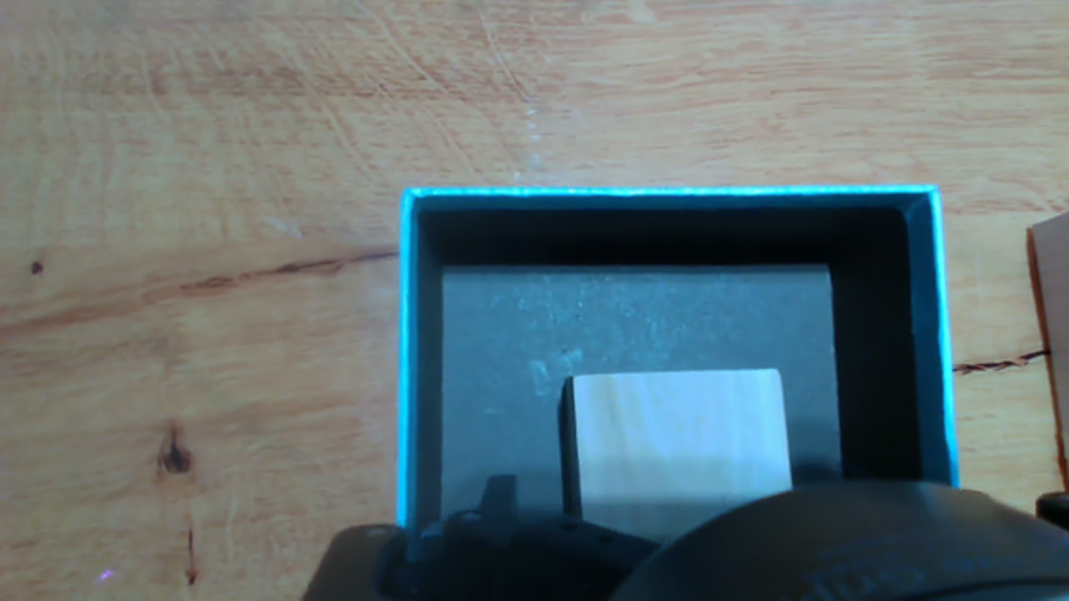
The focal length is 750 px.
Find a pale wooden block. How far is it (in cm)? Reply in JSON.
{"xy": [680, 431], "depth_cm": 20.6}
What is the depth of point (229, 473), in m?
0.27
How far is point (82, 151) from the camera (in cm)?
28.1
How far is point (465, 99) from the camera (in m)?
0.29
